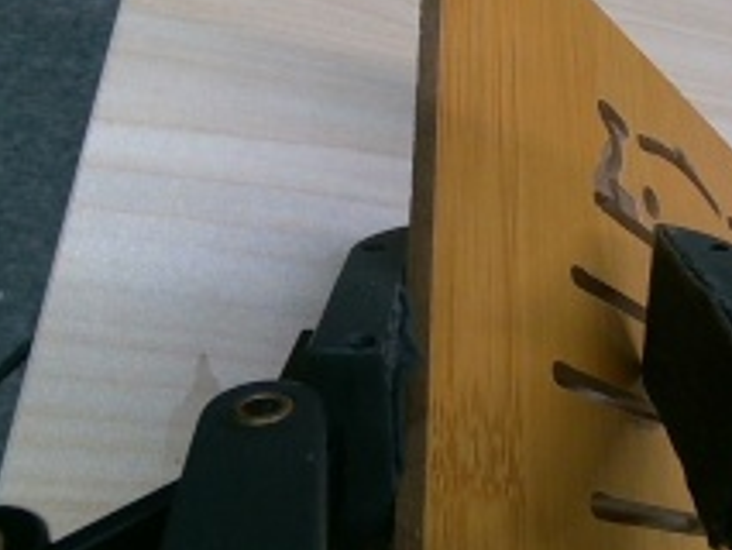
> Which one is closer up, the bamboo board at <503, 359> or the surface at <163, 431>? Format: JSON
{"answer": "bamboo board at <503, 359>"}
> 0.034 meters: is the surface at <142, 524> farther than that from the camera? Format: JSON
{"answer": true}
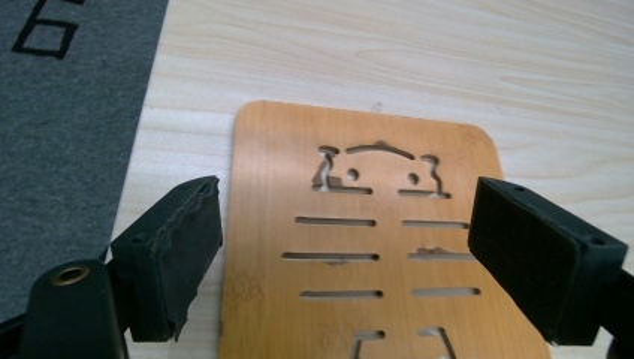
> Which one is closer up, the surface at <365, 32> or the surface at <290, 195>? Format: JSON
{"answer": "surface at <290, 195>"}
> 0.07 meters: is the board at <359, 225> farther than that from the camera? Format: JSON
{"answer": true}
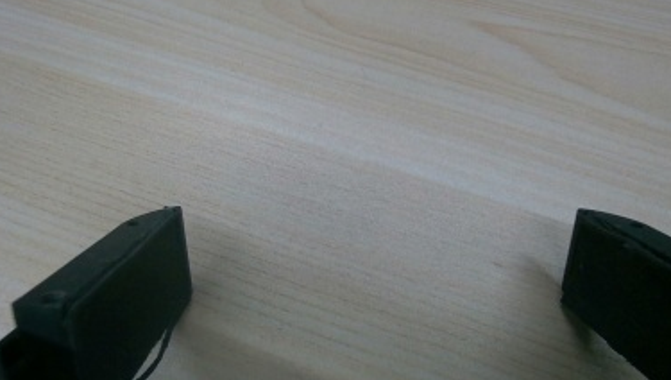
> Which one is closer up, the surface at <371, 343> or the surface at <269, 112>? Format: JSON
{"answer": "surface at <371, 343>"}
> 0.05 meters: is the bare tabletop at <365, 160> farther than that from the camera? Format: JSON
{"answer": true}
